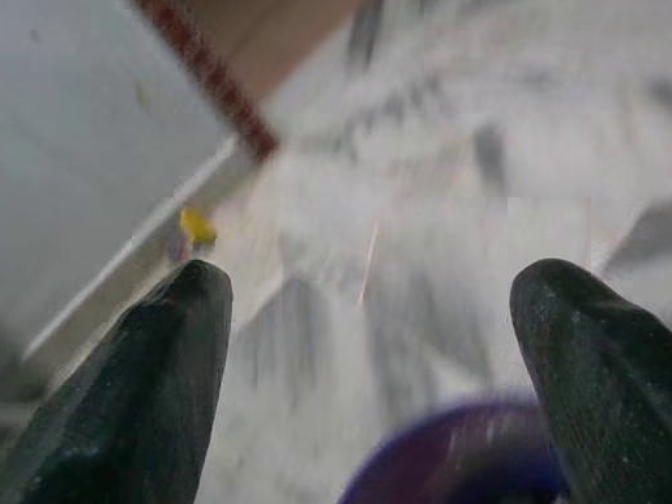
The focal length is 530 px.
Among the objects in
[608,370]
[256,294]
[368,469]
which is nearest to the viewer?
[608,370]

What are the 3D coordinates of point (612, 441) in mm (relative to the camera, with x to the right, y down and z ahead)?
(36, 24, 67)

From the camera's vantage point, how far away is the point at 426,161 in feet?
3.22

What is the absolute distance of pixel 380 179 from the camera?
1.01 metres

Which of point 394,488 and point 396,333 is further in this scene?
point 396,333

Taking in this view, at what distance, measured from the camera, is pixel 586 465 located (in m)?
0.07

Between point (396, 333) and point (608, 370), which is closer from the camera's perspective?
point (608, 370)

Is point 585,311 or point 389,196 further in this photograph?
point 389,196

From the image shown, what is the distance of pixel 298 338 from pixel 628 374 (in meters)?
0.86

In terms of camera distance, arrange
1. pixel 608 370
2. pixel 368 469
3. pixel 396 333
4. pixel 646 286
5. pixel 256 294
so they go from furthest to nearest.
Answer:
pixel 256 294
pixel 396 333
pixel 646 286
pixel 368 469
pixel 608 370

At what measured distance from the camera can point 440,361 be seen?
78.2 centimetres

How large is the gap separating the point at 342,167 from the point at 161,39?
41.5 centimetres

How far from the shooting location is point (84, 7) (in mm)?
896

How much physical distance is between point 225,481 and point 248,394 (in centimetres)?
13.8

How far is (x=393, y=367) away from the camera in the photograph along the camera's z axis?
80.9 centimetres

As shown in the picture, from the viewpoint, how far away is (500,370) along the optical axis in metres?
0.73

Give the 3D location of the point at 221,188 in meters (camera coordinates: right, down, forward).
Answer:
(-0.253, -0.139, 1.162)

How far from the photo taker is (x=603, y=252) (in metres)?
0.75

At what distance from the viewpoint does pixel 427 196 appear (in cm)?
93.6

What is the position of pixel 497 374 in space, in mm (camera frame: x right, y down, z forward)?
(227, 171, 735)

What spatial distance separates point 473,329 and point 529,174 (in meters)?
0.28

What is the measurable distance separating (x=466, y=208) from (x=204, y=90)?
0.56 m
